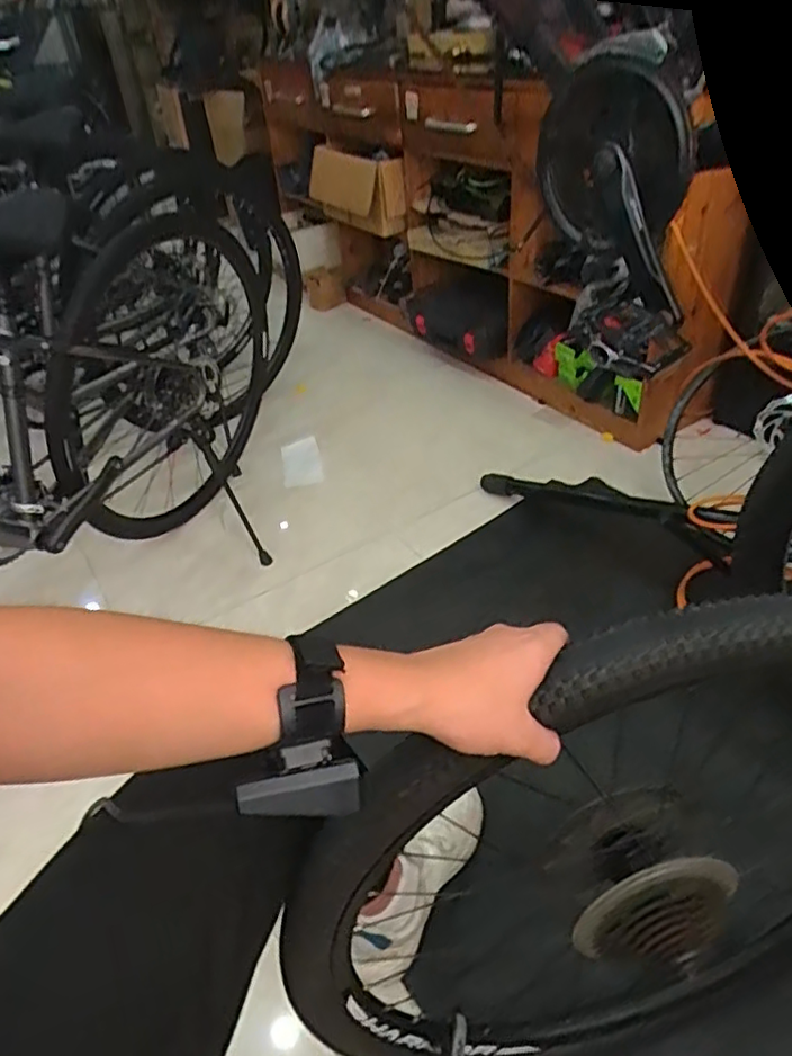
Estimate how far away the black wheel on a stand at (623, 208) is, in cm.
71.9
